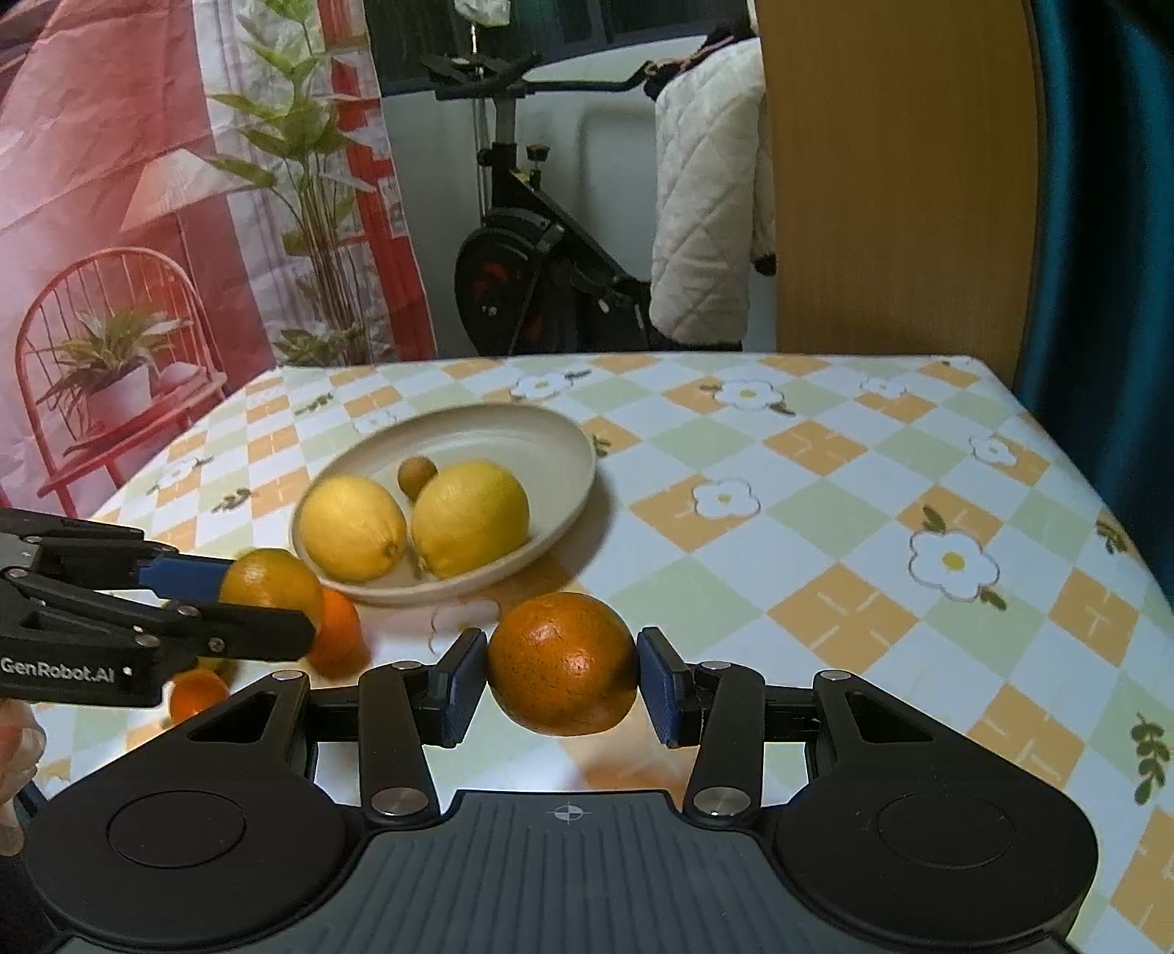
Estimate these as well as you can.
Planning a pinch grasp: is the darker orange narrower than the 21mm finger gap? Return a boolean.
false
Depth of the exercise bike from the viewer (mm)? Tell me briefly.
Measured from the camera, the exercise bike is 1195mm away.
